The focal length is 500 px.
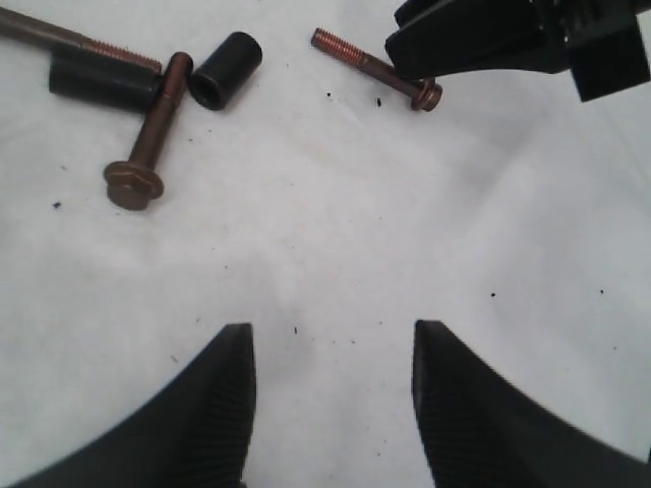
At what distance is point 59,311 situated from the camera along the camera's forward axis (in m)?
0.161

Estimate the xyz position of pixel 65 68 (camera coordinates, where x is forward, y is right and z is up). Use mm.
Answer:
(180, -92, 55)

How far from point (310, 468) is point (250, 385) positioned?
86 millimetres

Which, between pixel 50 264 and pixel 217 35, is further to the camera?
pixel 217 35

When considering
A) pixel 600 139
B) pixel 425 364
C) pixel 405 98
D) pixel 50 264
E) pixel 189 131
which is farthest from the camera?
pixel 600 139

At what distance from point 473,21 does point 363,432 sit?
0.532ft

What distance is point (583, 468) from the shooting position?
0.062 meters

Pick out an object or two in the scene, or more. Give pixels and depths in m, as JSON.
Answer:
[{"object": "empty sleeve", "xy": [225, 69], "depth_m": 0.207}]

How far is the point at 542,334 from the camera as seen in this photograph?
0.844ft

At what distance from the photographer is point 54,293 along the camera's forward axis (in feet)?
0.533

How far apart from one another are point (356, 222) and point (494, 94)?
14.7 cm

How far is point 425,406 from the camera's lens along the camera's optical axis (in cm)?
10.7

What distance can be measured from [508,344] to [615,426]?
77 millimetres

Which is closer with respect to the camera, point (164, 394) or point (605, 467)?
point (605, 467)

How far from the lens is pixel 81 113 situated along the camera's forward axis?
0.188m

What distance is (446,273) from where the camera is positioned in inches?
9.54

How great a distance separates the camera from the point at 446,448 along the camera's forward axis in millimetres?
94

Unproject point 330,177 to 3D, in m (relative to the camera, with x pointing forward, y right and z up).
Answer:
(0.231, 0.002, 0.021)
